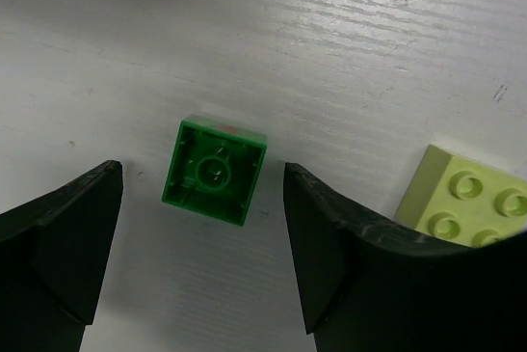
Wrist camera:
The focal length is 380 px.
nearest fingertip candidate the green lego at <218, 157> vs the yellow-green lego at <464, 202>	green lego
